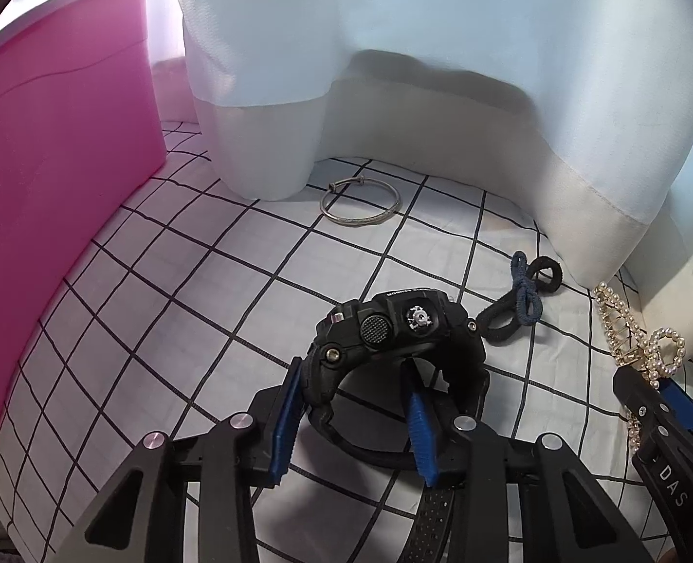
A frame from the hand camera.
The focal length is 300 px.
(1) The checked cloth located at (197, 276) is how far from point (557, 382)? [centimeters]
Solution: ~20.7 cm
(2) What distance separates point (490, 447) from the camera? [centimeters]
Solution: ~6.4 cm
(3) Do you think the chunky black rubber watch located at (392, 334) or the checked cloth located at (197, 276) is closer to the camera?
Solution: the chunky black rubber watch
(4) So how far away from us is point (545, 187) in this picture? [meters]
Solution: ~0.162 m
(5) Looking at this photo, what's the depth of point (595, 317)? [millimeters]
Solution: ~146 mm
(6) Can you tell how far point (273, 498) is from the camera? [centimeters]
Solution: ~9.6 cm
